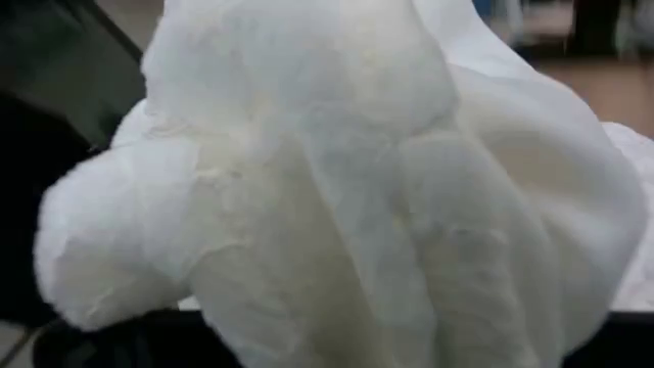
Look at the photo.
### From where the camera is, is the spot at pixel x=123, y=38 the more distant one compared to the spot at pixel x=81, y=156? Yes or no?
Yes.

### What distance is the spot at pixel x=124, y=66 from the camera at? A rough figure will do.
1206 mm.

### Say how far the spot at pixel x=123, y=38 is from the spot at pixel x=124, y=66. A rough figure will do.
103 mm.

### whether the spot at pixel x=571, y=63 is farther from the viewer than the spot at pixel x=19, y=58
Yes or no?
No.

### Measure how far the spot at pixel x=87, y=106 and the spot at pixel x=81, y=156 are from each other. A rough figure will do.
745 mm.

